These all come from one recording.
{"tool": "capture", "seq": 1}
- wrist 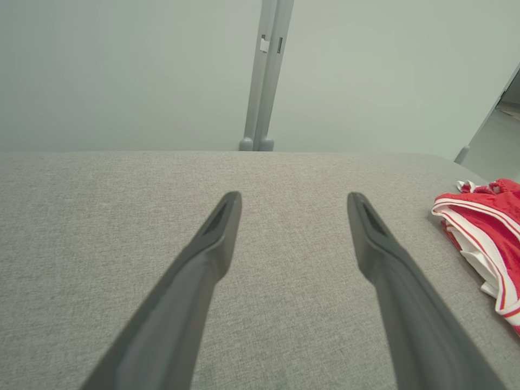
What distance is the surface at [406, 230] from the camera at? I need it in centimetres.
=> Somewhere near 30.8 cm.
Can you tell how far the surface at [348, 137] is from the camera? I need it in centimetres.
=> I'd estimate 83.3 cm.
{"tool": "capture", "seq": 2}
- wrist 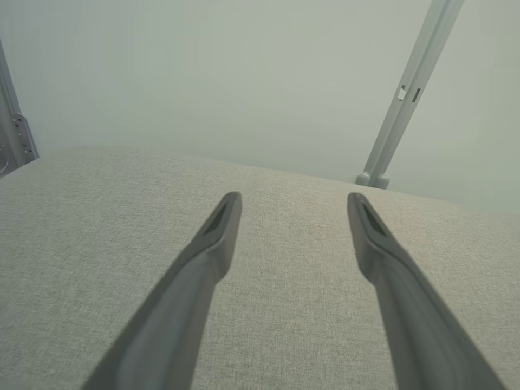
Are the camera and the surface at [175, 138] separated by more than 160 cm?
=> No.
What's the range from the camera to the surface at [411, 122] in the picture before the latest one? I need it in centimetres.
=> Maybe 87.2 cm.
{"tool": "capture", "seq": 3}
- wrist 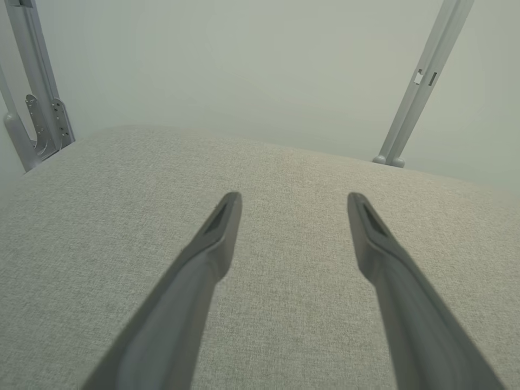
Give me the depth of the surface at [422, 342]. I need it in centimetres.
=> About 5.8 cm.
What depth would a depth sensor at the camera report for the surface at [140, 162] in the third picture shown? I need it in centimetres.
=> Estimated at 37.1 cm.
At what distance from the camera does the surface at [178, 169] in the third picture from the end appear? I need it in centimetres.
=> I'd say 33.5 cm.
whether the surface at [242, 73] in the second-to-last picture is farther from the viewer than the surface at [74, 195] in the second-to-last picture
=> Yes.
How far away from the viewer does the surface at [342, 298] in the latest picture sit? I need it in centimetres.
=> The depth is 23.7 cm.
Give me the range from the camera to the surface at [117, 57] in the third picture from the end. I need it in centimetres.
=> Looks like 51.9 cm.
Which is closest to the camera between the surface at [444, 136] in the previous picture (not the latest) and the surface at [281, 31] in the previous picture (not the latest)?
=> The surface at [281, 31] in the previous picture (not the latest), I think.
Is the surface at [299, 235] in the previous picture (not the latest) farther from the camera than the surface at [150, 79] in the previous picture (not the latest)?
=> No.
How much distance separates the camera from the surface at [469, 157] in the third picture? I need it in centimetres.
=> 69.4 cm, roughly.
